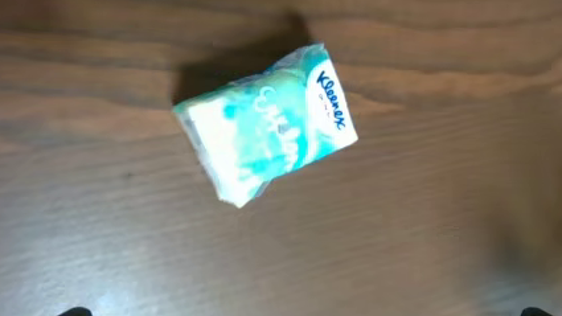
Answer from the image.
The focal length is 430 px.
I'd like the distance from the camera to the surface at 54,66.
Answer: 181 millimetres.
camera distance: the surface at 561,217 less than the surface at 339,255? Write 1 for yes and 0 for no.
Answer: 0
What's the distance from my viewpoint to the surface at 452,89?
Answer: 274 millimetres.
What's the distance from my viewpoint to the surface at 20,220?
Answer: 182 millimetres.
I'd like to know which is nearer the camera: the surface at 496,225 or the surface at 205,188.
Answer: The surface at 205,188.
